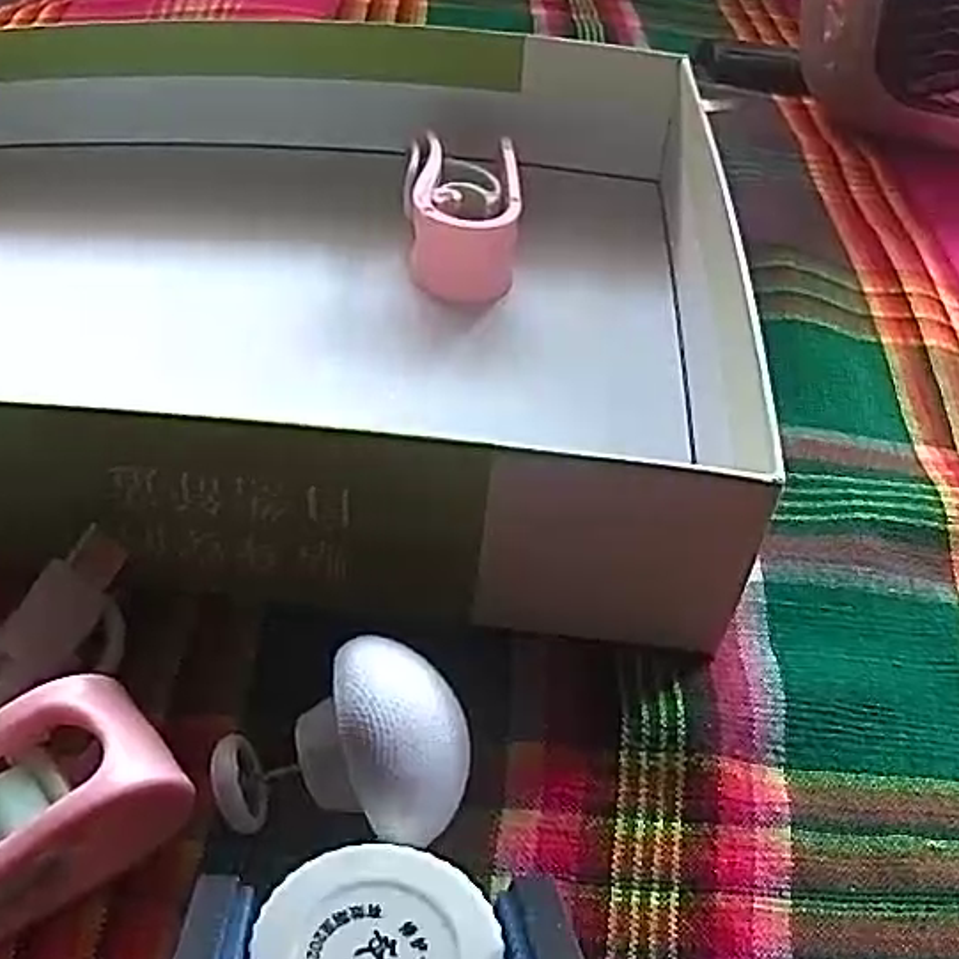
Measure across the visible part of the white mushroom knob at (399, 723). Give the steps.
Physical size ≈ 1.9 cm
Edge pixels: (353, 813), (429, 665)
Apparent size = √((429 − 353)² + (813 − 665)²) = 166 px
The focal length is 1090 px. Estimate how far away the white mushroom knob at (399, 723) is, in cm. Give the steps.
Distance from the camera = focal length × physical size / apparent size = 1090 × 1.9 / 166 = 12.5 cm
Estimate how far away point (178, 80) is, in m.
0.239
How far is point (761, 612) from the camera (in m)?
0.161
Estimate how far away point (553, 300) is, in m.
0.211
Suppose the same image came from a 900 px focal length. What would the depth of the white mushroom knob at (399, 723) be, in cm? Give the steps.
Distance from the camera = focal length × physical size / apparent size = 900 × 1.9 / 166 = 10.3 cm
